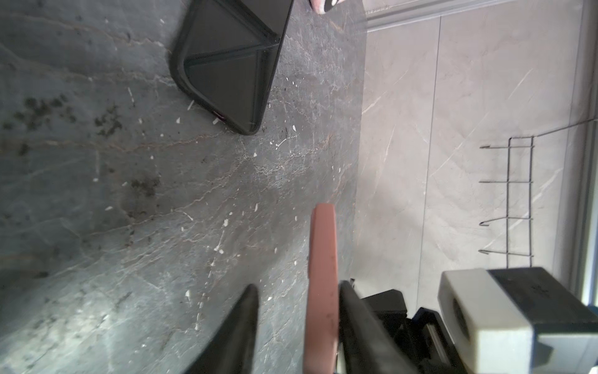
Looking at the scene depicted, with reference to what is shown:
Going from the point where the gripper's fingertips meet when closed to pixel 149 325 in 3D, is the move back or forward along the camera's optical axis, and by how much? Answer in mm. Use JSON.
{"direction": "forward", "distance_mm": 22}

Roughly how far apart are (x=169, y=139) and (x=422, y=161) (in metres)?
0.619

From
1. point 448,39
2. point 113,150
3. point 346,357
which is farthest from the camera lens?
point 448,39

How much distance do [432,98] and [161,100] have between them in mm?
647

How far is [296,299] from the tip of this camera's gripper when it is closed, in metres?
0.217

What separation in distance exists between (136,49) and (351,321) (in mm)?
145

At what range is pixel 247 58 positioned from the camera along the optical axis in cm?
15.9

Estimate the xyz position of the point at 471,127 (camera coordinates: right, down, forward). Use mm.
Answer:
(435, -118, 527)

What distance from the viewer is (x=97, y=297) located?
9.5 cm

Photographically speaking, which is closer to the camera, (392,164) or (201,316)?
(201,316)

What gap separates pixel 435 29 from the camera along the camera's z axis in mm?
555

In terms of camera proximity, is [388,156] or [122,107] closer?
[122,107]

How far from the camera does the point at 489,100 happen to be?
510 millimetres

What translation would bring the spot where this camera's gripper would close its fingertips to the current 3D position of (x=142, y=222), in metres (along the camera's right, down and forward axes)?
(-0.081, -0.029, 0.015)

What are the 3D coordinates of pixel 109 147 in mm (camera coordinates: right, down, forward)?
(-86, -13, 95)

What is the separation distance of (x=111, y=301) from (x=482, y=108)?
2.357 feet

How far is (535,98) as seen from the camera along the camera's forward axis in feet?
1.549

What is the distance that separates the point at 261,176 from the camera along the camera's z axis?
7.76 inches

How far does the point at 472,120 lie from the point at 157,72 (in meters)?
0.665

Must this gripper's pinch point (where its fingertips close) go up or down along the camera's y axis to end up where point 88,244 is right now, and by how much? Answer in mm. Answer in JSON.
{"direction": "up", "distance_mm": 24}

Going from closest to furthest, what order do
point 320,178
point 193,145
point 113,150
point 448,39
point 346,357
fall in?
point 346,357, point 113,150, point 193,145, point 320,178, point 448,39

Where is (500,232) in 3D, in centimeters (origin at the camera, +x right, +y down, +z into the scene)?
(48.5, 12.4, 50.1)

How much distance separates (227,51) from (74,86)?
85 millimetres

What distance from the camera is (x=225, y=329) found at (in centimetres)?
6.6

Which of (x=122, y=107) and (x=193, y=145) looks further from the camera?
(x=193, y=145)

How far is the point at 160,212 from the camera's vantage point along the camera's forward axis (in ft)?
0.383

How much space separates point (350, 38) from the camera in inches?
17.12
